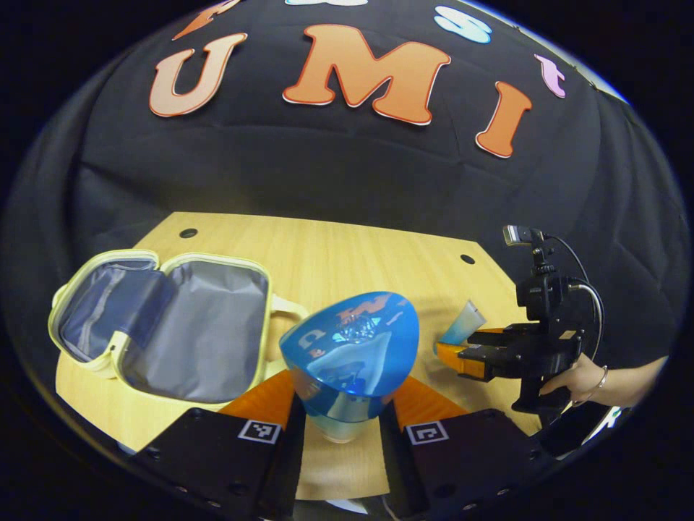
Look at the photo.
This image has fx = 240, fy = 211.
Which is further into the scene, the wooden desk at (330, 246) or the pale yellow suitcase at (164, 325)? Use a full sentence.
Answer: Comparing the pale yellow suitcase at (164, 325) and the wooden desk at (330, 246), the more distant object is the wooden desk.
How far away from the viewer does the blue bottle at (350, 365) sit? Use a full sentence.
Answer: The blue bottle at (350, 365) appears at a camera distance of 6.4 centimetres.
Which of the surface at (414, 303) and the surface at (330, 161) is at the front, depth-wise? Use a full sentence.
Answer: Comparing the surface at (414, 303) with the surface at (330, 161), the nearer to the camera is the surface at (414, 303).
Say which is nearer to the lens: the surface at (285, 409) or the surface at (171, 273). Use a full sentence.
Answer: Between the surface at (171, 273) and the surface at (285, 409), the nearer to the camera turns out to be the surface at (285, 409).
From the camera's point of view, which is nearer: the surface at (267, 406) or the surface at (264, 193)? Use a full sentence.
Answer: From the camera's viewpoint, the closer of the surface at (267, 406) and the surface at (264, 193) is the surface at (267, 406).
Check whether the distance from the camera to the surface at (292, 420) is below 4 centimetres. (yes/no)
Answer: No.
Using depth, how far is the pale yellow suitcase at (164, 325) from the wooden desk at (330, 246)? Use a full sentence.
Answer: Measured point to point, the pale yellow suitcase at (164, 325) and the wooden desk at (330, 246) are 44.6 centimetres apart.
